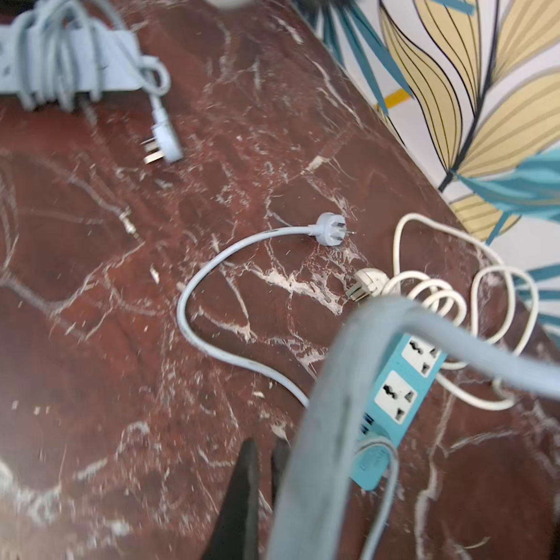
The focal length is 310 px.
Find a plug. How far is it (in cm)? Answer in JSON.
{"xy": [327, 230], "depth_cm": 36.2}
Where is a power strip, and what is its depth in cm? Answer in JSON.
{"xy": [405, 380], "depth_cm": 30.0}
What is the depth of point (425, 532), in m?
0.313
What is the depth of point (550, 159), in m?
0.399
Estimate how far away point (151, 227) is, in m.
0.310
